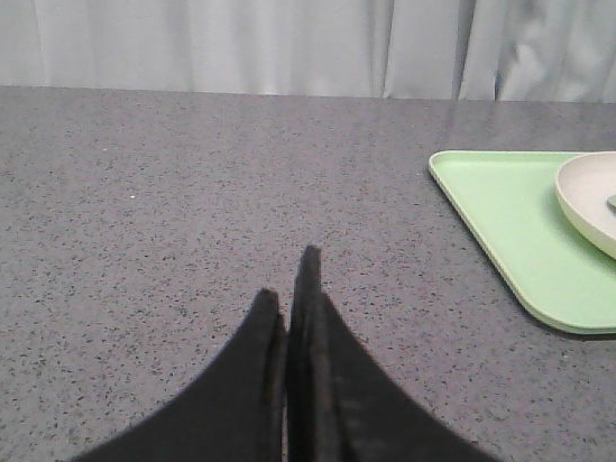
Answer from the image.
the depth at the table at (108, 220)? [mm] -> 451 millimetres
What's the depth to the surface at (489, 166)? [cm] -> 58.5 centimetres
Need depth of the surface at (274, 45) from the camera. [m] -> 0.707 metres
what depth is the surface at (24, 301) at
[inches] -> 14.3 inches
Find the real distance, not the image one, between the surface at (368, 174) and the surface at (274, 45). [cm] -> 26.0 centimetres
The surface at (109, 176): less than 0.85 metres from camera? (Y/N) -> Y
